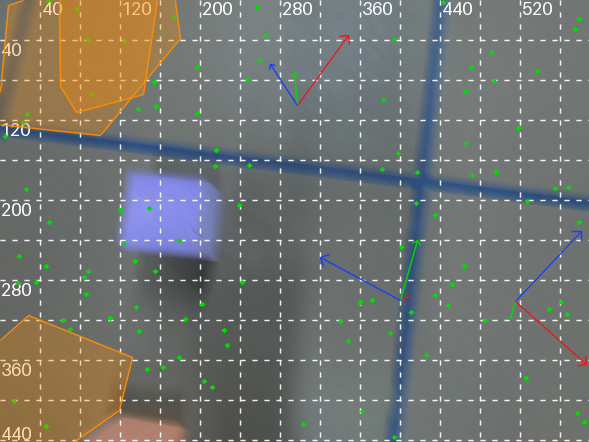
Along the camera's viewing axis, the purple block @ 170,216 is 32.9 centimetres out.
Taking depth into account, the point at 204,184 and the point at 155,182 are 3.9 centimetres apart.
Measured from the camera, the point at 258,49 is 40.9 centimetres away.
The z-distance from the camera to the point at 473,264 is 37.8 centimetres.
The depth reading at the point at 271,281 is 38.1 centimetres.
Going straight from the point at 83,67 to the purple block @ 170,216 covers 20.0 centimetres.
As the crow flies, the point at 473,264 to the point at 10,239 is 42.4 centimetres.
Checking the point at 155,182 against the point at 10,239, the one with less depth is the point at 155,182.
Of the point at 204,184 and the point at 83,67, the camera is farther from the point at 83,67.
